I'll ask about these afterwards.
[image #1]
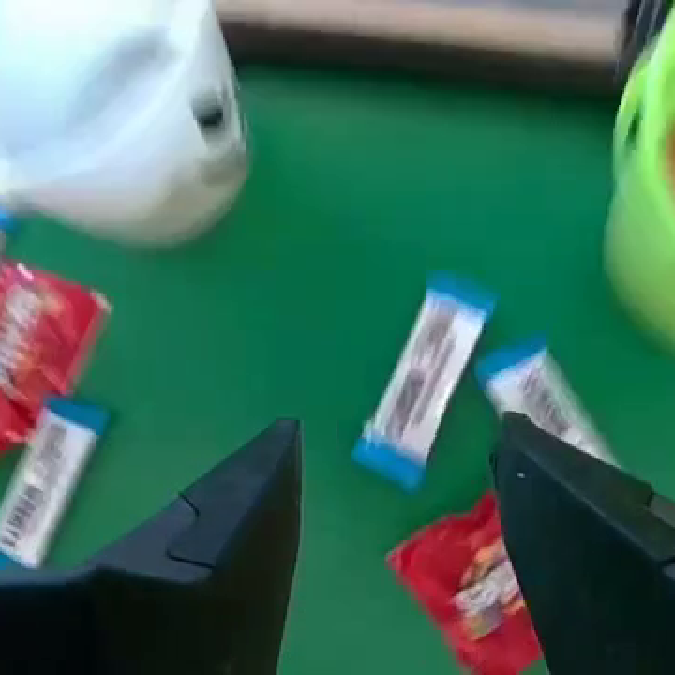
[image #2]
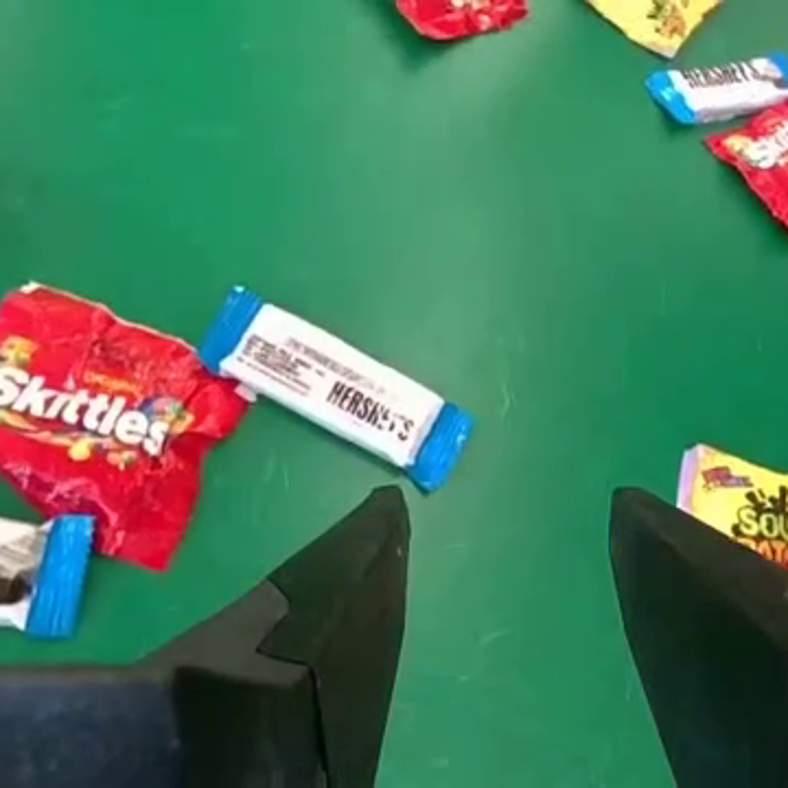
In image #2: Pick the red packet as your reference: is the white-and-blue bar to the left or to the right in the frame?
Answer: Right.
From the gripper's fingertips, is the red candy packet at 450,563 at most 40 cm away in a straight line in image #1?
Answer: Yep.
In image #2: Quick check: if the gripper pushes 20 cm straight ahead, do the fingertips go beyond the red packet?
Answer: Yep.
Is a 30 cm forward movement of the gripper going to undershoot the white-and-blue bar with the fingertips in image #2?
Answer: Nope.
